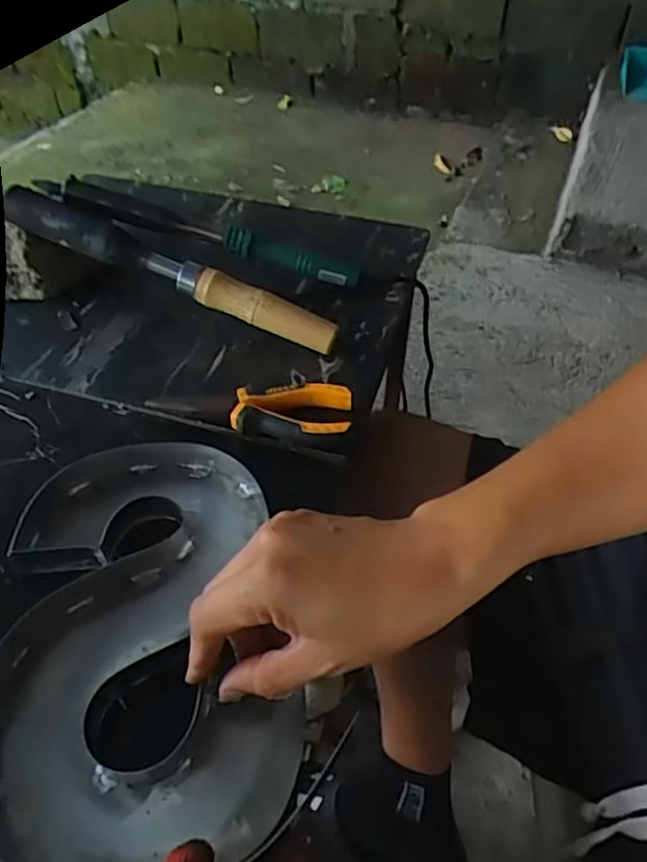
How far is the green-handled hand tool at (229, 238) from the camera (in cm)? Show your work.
Edges: (63, 187), (359, 277)
Actual size across the view ~ 27.6 cm
Size in pixels = sqrt((359 - 63)**2 + (277 - 187)**2) = 309 px
Focal length ~ 650 px
Distance = focal length * actual size / size in pixels = 650 * 27.6 / 309 = 58.1 cm
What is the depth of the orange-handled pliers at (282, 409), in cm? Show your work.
Edges: (230, 409), (352, 408)
Actual size across the view ~ 9.2 cm
Size in pixels = sqrt((352 - 230)**2 + (409 - 408)**2) = 122 px
Distance = focal length * actual size / size in pixels = 650 * 9.2 / 122 = 49.0 cm
